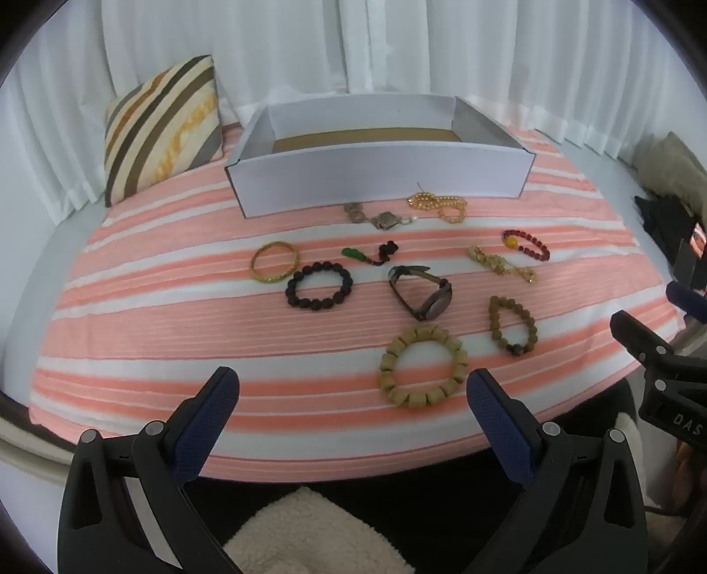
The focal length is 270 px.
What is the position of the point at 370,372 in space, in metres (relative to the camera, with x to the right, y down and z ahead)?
(0.019, 0.077, 0.255)

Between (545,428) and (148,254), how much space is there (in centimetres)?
52.6

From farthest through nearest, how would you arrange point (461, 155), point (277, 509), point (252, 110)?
point (252, 110), point (461, 155), point (277, 509)

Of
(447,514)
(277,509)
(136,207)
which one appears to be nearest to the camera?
(447,514)

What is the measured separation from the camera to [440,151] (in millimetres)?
336

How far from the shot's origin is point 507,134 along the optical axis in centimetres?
37.2

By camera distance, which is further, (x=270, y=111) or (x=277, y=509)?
(x=270, y=111)

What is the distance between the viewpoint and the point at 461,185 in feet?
1.278

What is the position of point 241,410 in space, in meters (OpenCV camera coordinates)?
(-0.108, 0.116, 0.234)

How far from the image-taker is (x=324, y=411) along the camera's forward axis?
0.768ft

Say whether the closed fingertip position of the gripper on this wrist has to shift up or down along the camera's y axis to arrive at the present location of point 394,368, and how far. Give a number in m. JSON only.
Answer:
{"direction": "down", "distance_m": 0.039}

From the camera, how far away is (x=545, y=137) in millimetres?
621

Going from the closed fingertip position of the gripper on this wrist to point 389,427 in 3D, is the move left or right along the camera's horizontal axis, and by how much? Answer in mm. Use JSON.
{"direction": "right", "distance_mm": 34}

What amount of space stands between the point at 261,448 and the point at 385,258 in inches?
9.97

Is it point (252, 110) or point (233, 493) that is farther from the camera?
point (252, 110)

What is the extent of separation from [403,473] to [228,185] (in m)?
0.537

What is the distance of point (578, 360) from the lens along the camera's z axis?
0.236 metres

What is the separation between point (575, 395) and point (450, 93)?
2.357 feet

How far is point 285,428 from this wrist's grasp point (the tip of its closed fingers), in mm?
144

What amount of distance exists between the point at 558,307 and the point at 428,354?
198mm

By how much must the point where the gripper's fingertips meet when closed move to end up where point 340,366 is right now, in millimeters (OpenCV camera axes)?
(-11, 37, 129)

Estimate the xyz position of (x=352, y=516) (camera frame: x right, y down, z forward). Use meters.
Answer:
(0.001, 0.211, 0.193)

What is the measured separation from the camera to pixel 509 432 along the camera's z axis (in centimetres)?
6.9

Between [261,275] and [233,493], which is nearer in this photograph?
[233,493]

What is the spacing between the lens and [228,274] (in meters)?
0.334

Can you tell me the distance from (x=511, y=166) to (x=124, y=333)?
64.4 cm

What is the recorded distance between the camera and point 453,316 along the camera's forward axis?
0.284 metres
